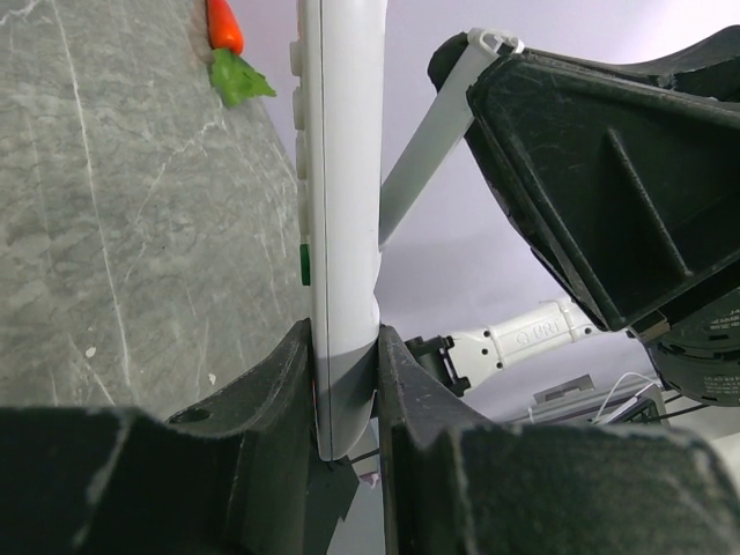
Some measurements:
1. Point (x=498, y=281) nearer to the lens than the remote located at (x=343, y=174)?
no
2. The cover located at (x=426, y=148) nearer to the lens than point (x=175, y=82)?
yes
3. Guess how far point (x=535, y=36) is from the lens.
66.7 centimetres
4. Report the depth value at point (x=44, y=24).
35.2 centimetres
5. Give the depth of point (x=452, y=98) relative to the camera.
11.2 centimetres
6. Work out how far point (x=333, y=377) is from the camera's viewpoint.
12.3 centimetres
